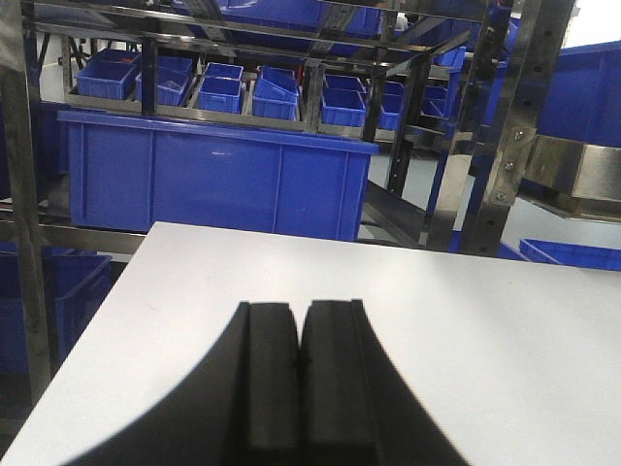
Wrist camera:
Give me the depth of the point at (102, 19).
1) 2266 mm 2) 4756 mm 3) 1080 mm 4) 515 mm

3

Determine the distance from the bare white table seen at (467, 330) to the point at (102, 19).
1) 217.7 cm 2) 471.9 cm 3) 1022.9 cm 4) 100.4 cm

4

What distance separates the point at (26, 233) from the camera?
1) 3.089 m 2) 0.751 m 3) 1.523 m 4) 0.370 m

2

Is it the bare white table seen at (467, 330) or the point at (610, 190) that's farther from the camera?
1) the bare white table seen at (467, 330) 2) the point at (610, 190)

2

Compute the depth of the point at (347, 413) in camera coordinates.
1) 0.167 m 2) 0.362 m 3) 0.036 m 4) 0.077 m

4

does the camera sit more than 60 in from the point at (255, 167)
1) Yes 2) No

2

